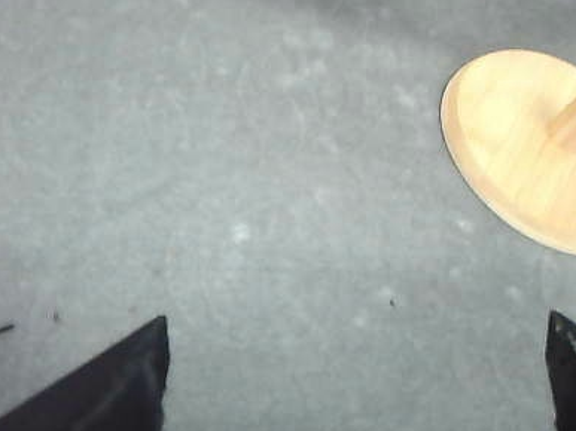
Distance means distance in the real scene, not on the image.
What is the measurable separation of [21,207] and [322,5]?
0.224 metres

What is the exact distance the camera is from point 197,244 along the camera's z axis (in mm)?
318

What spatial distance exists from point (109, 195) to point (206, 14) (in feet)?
0.448

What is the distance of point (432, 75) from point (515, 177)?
3.57 inches

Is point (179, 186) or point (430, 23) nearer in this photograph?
point (179, 186)

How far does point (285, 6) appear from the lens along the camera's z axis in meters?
0.418

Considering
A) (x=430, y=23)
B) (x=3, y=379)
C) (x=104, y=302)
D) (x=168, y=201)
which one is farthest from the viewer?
(x=430, y=23)

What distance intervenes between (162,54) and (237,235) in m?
0.116

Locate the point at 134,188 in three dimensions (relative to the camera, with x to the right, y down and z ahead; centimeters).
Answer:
(-7.1, -1.3, 32.5)

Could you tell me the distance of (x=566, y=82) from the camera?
0.436 meters

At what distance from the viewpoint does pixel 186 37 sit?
1.254 ft

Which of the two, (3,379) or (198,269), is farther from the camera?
(198,269)

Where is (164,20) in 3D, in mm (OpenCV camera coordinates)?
(-69, -110, 385)

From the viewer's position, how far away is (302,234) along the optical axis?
1.100 ft

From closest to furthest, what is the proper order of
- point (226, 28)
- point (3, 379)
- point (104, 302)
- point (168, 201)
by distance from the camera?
point (3, 379) → point (104, 302) → point (168, 201) → point (226, 28)

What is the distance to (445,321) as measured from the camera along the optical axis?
0.331 meters

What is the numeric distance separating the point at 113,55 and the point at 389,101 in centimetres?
15.6

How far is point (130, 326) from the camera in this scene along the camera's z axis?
291mm

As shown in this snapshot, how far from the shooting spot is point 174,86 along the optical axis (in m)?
0.362

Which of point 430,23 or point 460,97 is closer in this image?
point 460,97

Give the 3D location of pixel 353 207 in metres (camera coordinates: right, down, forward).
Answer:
(0.034, -0.004, 0.352)

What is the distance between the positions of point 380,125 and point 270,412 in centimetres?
17.7

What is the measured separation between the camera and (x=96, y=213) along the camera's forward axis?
0.313m
